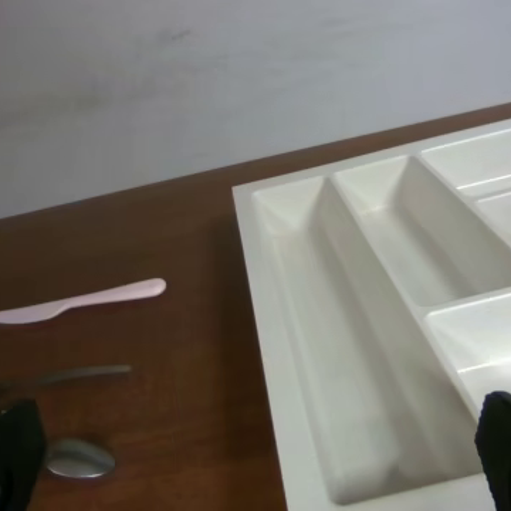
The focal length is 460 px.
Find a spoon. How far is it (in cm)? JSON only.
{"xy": [78, 460], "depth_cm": 28.0}
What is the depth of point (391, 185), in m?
0.438
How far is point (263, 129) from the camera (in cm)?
58.9
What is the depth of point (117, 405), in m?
0.319
